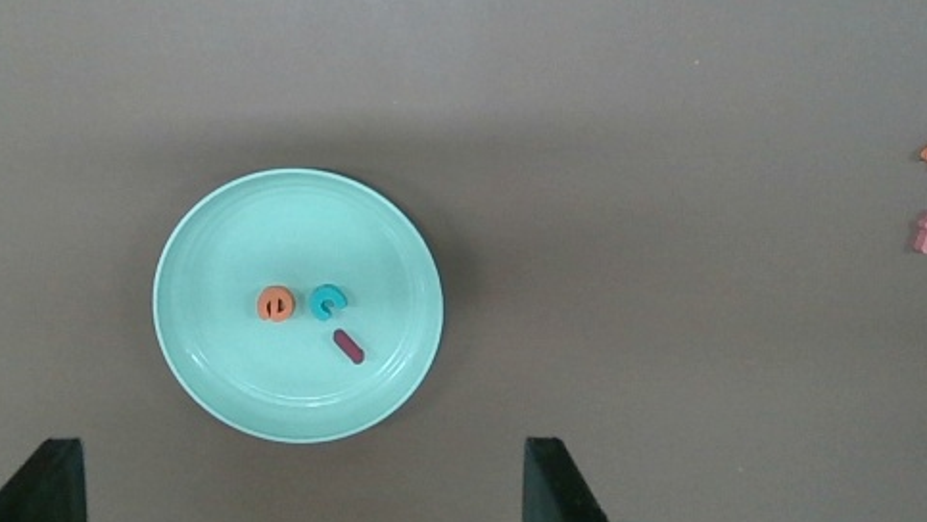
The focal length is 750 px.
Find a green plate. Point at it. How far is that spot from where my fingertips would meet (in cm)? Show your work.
Where the fingertips would meet: at (306, 454), depth ≈ 16.4 cm
Green plate: at (298, 231), depth ≈ 51.4 cm
Ahead = object depth − fingertip depth = 51.4 − 16.4 = 35.0 cm
Right of the fingertips ≈ -2.7 cm
Down from the fingertips ≈ -2.2 cm
Straight-line distance = √(ahead² + right² + down²) = √(35.0² + (-2.7)² + (-2.2)²) = 35.2 cm
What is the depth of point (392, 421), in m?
0.544
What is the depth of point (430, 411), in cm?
54.2
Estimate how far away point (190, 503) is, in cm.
56.0
